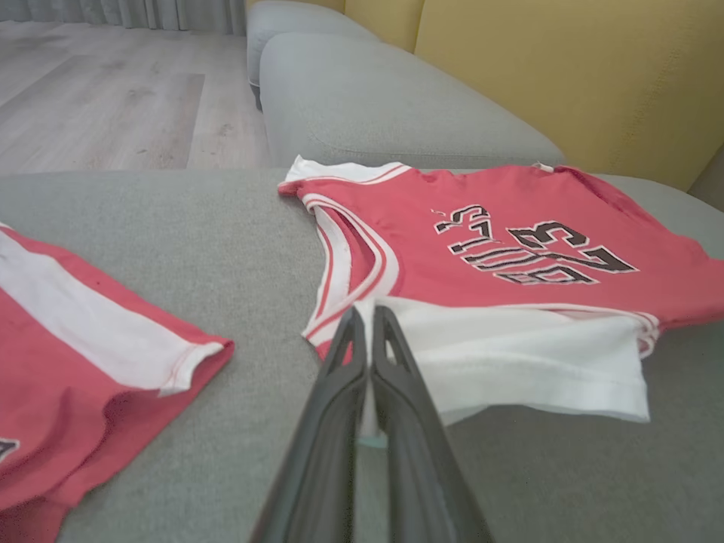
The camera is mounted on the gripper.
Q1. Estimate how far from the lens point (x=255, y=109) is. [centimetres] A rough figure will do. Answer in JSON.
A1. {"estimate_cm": 168}

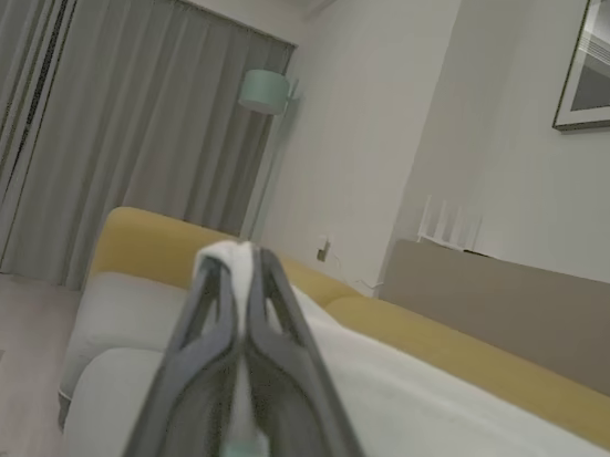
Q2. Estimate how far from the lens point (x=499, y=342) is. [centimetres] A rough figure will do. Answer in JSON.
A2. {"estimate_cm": 142}

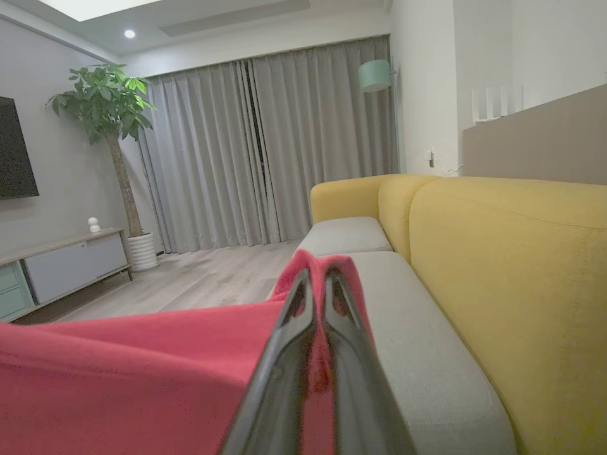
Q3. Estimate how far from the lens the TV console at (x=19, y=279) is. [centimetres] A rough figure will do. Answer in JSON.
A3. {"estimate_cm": 191}

